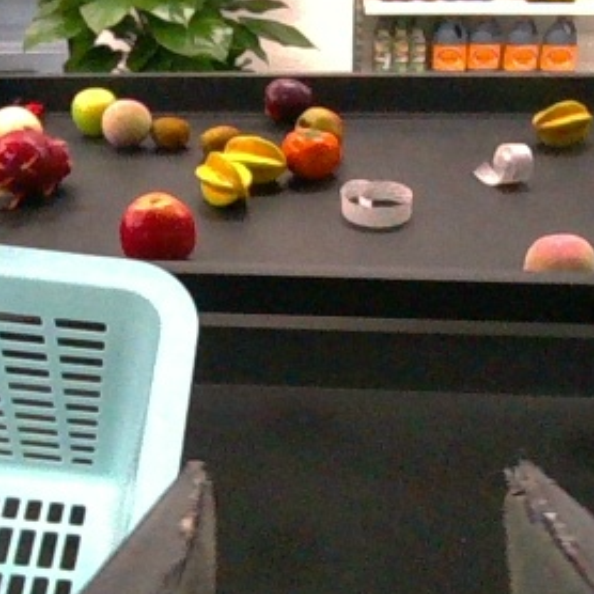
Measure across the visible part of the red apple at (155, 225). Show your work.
Real span: about 9.0 cm
Opposite edges: (120, 225), (195, 225)
Apparent span = 195 - 120 = 75 px
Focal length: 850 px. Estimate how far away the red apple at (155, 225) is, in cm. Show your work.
Depth = focal length * real span / apparent span = 850 * 9.0 / 75 = 102.0 cm
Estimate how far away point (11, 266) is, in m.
0.39
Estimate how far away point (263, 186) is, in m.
1.24
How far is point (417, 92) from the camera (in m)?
1.50
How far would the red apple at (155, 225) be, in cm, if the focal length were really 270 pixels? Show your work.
Depth = focal length * real span / apparent span = 270 * 9.0 / 75 = 32.4 cm
